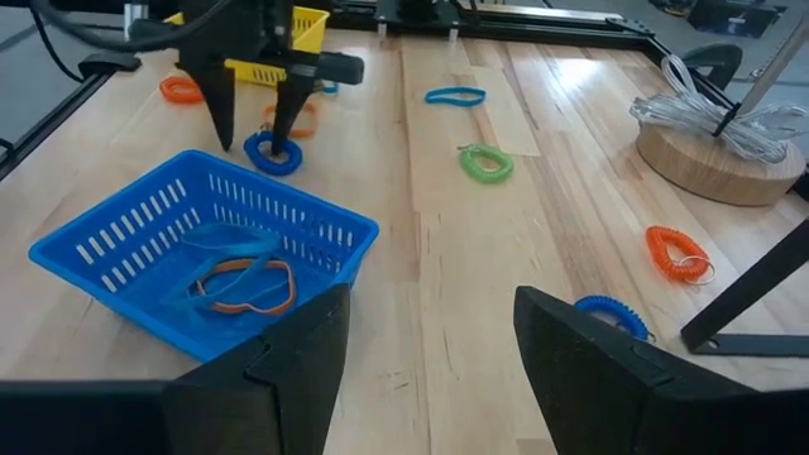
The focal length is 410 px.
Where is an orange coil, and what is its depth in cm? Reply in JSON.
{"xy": [687, 271], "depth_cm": 30.7}
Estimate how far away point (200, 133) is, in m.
0.395
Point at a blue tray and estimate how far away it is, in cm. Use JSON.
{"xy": [116, 252], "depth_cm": 25.0}
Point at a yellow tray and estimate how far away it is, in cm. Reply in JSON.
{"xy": [257, 75], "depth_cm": 46.0}
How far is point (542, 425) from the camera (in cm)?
22.5
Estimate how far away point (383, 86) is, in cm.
49.2
